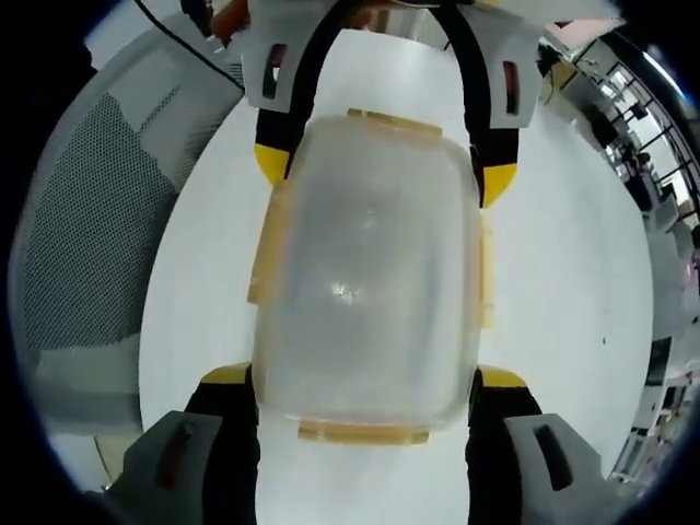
Tell me the distance between the surface at (179, 326) and the surface at (361, 211).
Answer: About 17.6cm
Verify: the surface at (280, 88) has smaller depth from the camera than the surface at (268, 384).
Answer: Yes
Determine whether the surface at (307, 451) is located at a distance greater than 24cm from the camera.
Answer: No
